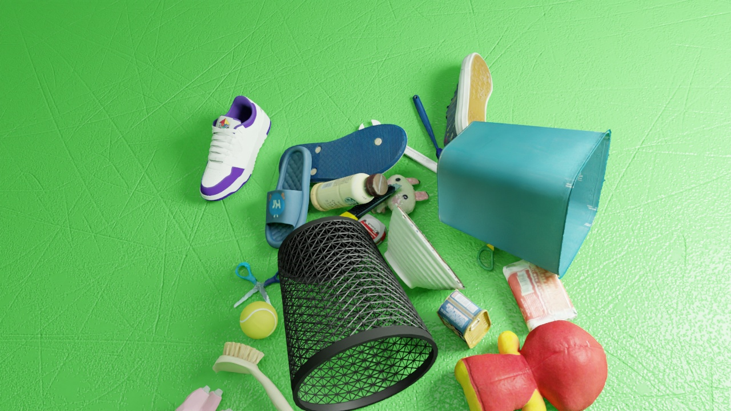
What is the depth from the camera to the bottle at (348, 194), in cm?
97.5
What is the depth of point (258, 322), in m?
0.89
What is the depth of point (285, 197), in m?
0.99
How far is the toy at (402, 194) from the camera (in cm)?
99.2
